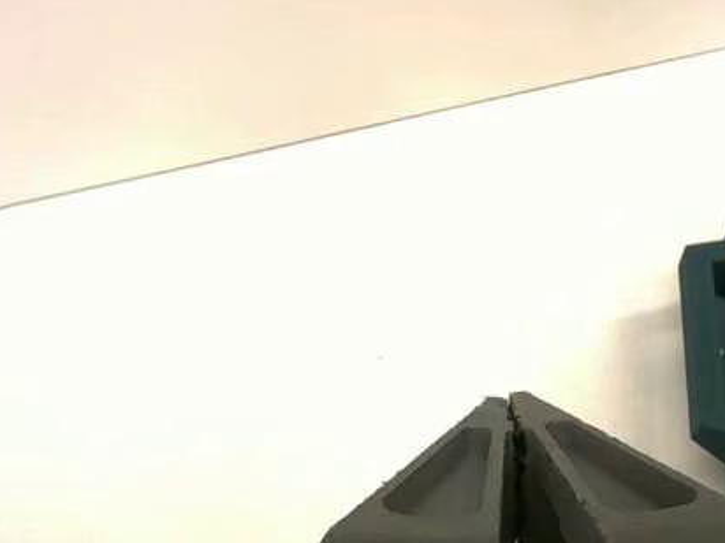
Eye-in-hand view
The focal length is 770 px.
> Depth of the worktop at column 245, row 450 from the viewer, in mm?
Depth: 469 millimeters.
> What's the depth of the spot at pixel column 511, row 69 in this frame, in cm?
It's roughly 61.3 centimeters from the lens.
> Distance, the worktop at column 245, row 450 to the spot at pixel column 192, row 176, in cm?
Close to 23.8 centimeters.
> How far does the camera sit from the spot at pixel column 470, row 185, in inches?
Around 22.6 inches.
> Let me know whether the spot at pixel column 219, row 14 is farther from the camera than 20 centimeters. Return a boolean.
True
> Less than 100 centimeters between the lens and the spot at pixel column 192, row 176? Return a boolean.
True
